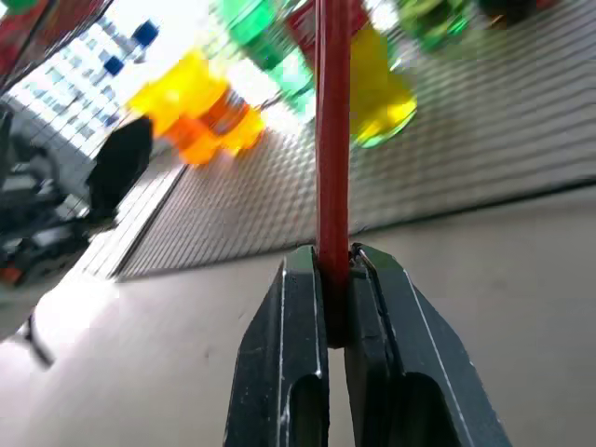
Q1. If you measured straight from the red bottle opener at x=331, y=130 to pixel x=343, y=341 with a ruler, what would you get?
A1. About 0.046 metres, straight-line.

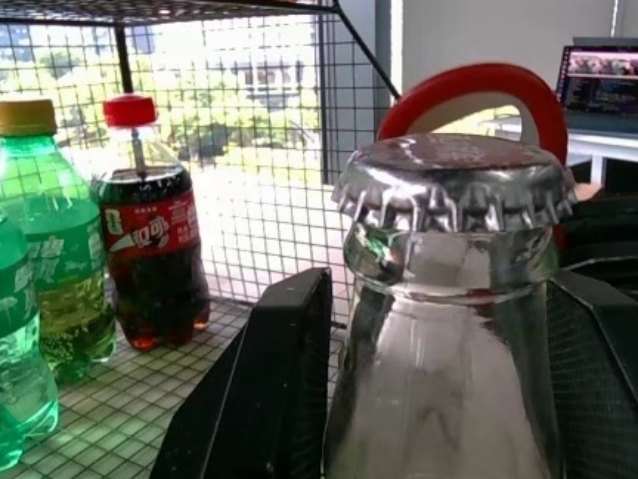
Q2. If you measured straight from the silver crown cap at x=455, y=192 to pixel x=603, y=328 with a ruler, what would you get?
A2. About 0.027 metres, straight-line.

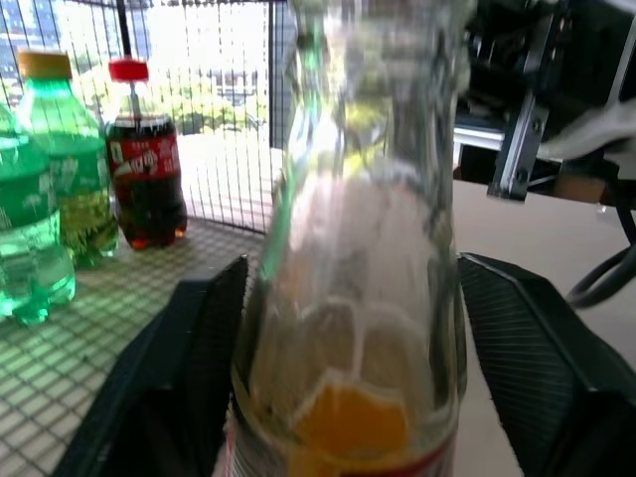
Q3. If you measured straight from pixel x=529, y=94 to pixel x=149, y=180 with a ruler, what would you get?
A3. About 0.280 metres, straight-line.

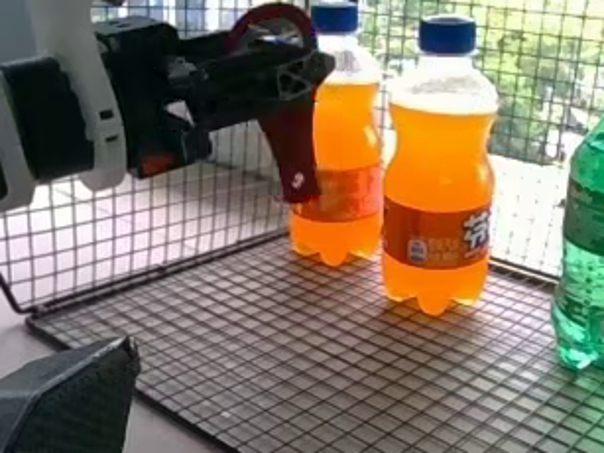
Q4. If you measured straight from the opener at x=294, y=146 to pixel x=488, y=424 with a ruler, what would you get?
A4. About 0.158 metres, straight-line.

